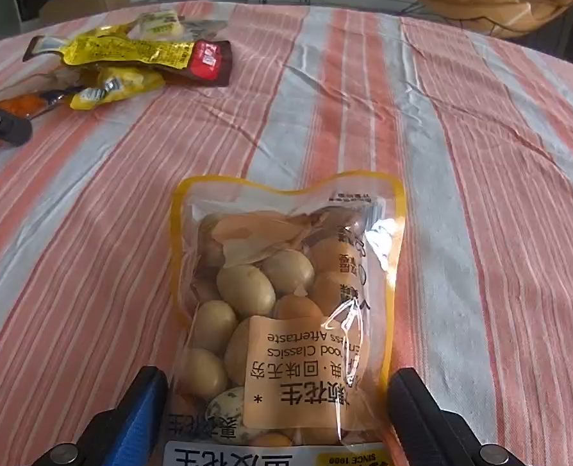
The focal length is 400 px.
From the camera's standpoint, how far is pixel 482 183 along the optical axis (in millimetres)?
202

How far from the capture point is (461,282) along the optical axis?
15.5cm

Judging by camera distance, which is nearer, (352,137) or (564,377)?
(564,377)

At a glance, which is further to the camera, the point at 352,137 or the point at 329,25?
the point at 329,25

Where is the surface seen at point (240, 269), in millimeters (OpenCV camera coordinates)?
(-14, 11, 118)

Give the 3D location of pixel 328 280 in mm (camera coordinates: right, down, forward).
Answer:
(12, 14, 115)

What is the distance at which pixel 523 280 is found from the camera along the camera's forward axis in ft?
0.511

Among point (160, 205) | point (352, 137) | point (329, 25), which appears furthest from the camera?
point (329, 25)

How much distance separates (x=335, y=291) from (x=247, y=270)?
0.027 m

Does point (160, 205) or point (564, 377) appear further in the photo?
point (160, 205)

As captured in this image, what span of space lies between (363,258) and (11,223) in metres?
0.176

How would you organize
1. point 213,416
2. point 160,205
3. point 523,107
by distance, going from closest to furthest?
point 213,416
point 160,205
point 523,107

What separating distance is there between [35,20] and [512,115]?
354.8cm

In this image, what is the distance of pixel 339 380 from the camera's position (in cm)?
9.6

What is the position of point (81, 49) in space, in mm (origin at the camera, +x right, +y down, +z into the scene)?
(-156, -147, 253)

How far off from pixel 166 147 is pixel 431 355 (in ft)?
0.564

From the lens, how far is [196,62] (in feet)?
0.897

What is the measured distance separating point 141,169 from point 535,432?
218mm

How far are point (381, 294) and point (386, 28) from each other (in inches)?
14.46

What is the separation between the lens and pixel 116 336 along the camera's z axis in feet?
0.430

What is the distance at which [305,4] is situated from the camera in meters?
2.255

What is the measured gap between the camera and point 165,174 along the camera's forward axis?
0.642 ft

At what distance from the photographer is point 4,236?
165mm
